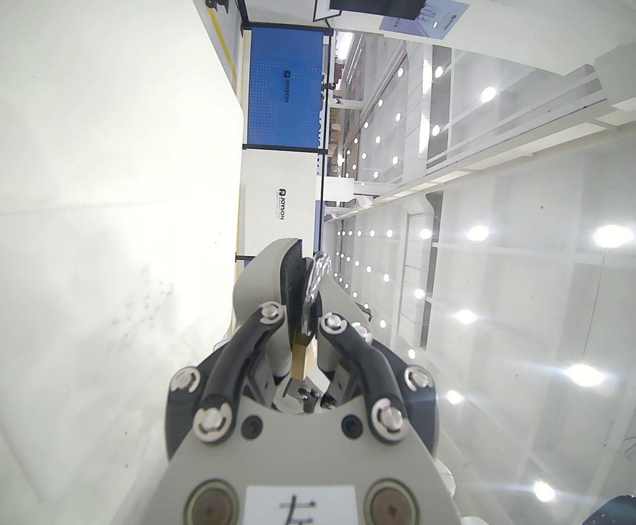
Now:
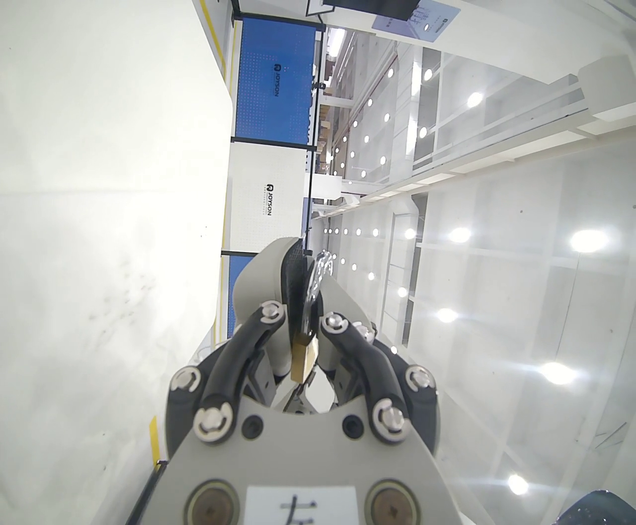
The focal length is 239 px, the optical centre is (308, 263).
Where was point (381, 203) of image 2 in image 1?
[394, 203]
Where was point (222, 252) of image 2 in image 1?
[237, 257]
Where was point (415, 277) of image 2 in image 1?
[432, 278]
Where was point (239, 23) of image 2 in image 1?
[248, 32]
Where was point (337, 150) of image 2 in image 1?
[348, 152]
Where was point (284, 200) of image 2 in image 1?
[297, 204]
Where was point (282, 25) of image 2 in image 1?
[290, 32]
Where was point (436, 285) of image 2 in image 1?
[454, 285]
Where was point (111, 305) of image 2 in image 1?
[132, 309]
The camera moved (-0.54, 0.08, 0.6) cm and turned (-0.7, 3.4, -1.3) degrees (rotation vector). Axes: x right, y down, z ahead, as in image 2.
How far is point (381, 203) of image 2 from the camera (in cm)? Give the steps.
Same point in image 1: (394, 203)
Lens distortion: small
Corrected for the turn = (394, 203) rotated by (0.7, -3.4, 1.3) degrees = (380, 203)
Shift in x = 380 − 381 = -1 px, too small to triangulate
Depth by eye ≈ 681.0 cm
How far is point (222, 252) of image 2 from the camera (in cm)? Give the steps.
Same point in image 1: (237, 257)
Lens distortion: small
Corrected for the turn = (237, 257) rotated by (0.7, -3.4, 1.3) degrees = (221, 252)
Shift in x = 221 − 222 = -1 px, too small to triangulate
Depth by eye ≈ 303.6 cm
